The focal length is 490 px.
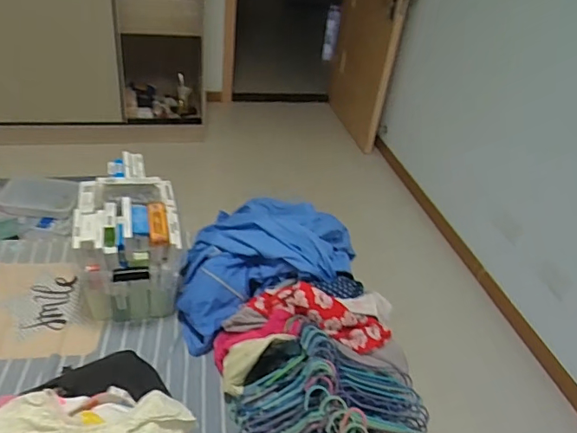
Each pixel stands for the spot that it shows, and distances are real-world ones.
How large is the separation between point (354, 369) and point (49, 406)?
72.5 cm

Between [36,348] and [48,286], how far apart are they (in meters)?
0.221

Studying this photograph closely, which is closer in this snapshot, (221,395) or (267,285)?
(221,395)

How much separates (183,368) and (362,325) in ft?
1.558

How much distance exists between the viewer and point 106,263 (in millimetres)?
1210

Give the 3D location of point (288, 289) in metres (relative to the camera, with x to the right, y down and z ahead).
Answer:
(-0.001, 0.191, 1.281)

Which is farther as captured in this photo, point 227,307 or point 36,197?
point 36,197

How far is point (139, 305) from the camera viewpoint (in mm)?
1338

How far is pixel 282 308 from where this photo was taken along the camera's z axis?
4.107 feet

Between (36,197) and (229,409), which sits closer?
(229,409)

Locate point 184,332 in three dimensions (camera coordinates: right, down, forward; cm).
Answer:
(-28.3, 31.6, 134.2)

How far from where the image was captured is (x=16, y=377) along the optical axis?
1.174 metres

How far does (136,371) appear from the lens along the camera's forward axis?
1169 mm

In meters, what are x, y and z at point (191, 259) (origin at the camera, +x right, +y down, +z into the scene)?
(-0.280, 0.123, 1.408)

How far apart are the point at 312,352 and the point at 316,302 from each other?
0.456ft

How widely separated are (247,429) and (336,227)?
673mm

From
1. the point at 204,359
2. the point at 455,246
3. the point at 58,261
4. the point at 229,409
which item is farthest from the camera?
the point at 455,246

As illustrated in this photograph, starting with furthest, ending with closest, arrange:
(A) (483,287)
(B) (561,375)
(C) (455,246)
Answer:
(C) (455,246) → (A) (483,287) → (B) (561,375)

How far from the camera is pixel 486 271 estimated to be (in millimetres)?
2330

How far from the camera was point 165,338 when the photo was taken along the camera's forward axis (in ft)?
4.342

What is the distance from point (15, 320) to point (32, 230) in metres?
1.075

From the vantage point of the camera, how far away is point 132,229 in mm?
1204

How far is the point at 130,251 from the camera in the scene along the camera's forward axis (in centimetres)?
122.0
